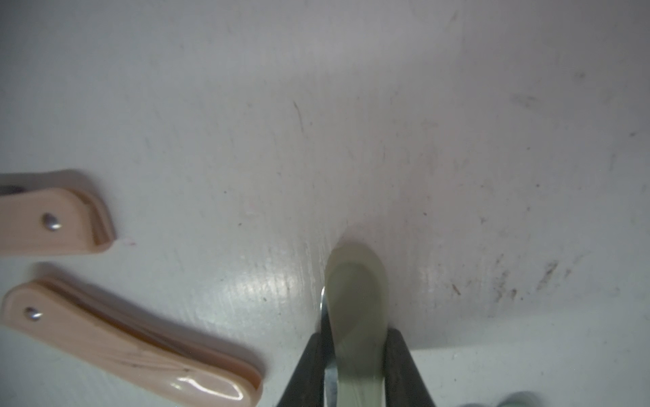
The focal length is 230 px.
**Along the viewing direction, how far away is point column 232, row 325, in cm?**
About 9.3 centimeters.

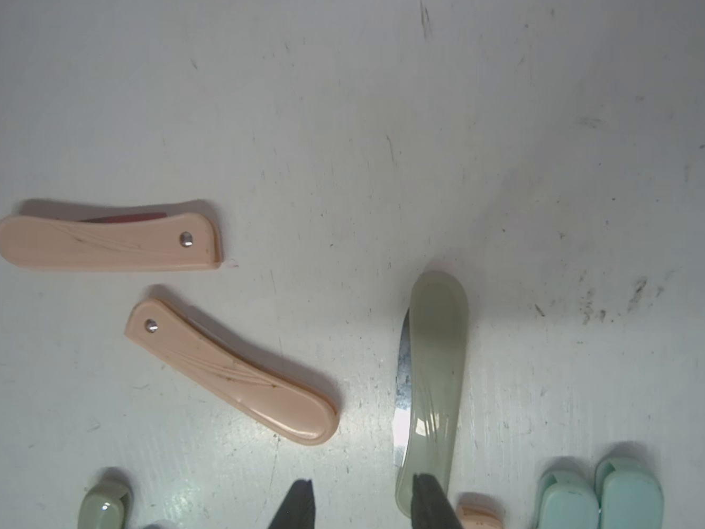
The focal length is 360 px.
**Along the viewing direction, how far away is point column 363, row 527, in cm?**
About 15.8 centimeters.

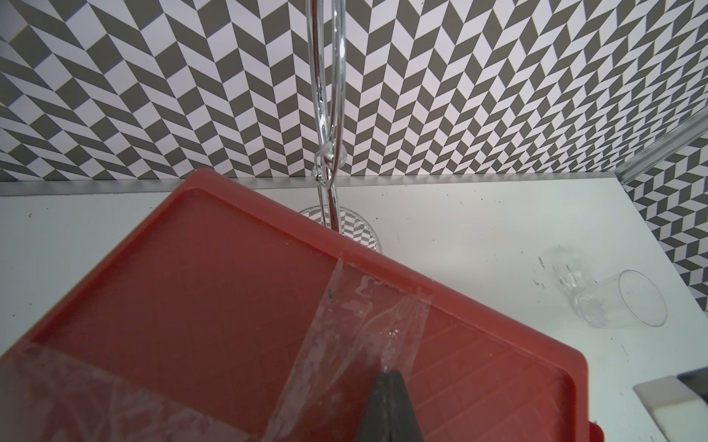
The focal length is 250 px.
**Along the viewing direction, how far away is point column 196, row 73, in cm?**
About 28.3 centimeters.

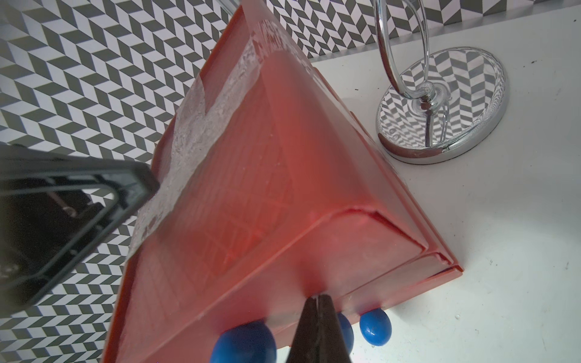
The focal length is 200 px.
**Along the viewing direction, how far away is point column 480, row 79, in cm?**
About 24.2 centimeters.

